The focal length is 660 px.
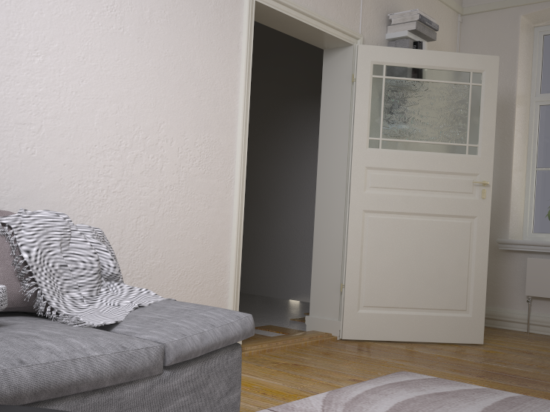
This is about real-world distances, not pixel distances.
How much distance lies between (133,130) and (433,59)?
2532 mm

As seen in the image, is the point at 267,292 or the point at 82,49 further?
the point at 267,292

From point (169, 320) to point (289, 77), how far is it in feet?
18.8

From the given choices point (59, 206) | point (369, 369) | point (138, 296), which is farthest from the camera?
point (369, 369)

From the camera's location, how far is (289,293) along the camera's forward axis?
24.4ft

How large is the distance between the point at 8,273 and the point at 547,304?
4.74m

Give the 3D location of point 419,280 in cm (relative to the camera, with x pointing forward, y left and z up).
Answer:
(484, -107, -55)

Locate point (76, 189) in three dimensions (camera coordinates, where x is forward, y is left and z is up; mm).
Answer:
(3102, 934, 78)

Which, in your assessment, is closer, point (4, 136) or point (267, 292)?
point (4, 136)

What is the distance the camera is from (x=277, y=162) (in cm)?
766

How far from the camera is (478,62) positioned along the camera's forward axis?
16.2 feet

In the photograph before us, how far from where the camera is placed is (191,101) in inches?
144

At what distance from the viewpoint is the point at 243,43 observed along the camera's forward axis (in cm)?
396

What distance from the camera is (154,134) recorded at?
3.46 m

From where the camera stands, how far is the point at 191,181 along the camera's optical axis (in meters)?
3.67

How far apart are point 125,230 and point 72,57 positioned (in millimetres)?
869

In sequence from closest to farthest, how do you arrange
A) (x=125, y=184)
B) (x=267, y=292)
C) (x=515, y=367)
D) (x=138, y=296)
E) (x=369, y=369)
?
(x=138, y=296) → (x=125, y=184) → (x=369, y=369) → (x=515, y=367) → (x=267, y=292)

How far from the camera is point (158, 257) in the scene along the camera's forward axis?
3494mm

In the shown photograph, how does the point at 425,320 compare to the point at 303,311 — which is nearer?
the point at 425,320

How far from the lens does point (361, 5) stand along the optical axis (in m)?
4.95

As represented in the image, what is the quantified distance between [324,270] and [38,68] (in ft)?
8.78

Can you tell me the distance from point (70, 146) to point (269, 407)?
1.51m

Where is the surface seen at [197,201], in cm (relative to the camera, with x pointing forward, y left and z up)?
(371, 44, 2)
